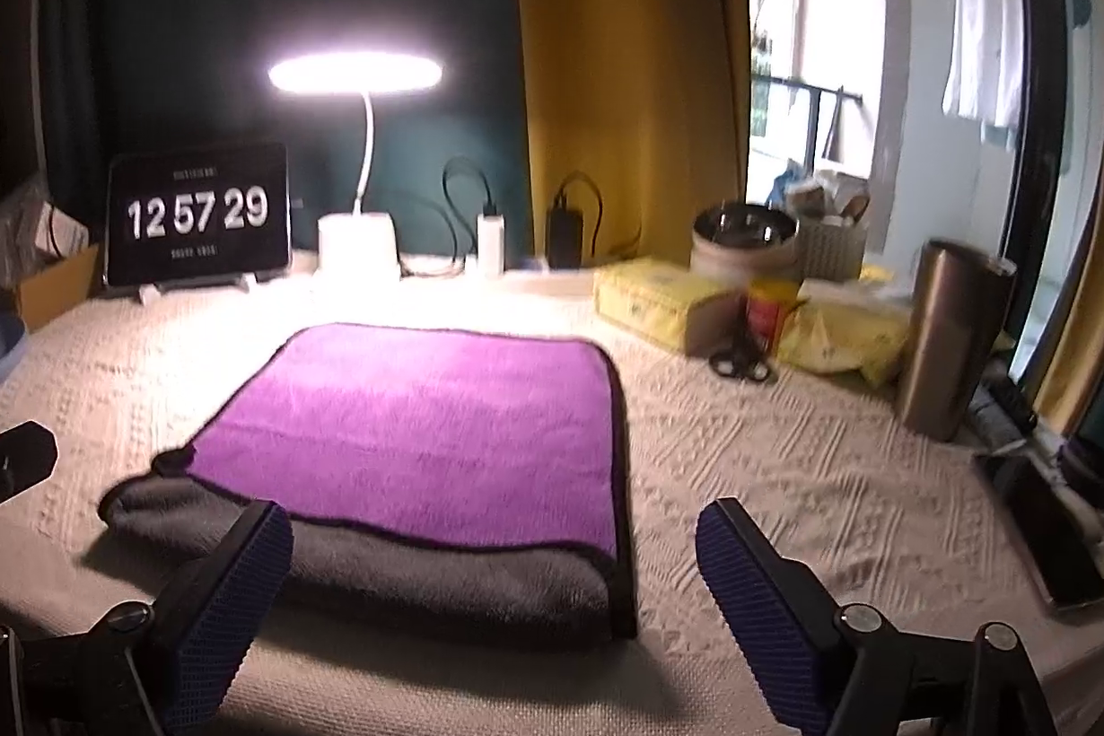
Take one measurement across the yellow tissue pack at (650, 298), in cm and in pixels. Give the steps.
True size ≈ 14.8 cm
Opposite edges: (595, 276), (733, 332)
Apparent size = √((733 − 595)² + (332 − 276)²) = 149 px
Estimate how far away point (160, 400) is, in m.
0.394
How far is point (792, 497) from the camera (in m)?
0.305
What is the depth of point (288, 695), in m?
0.190
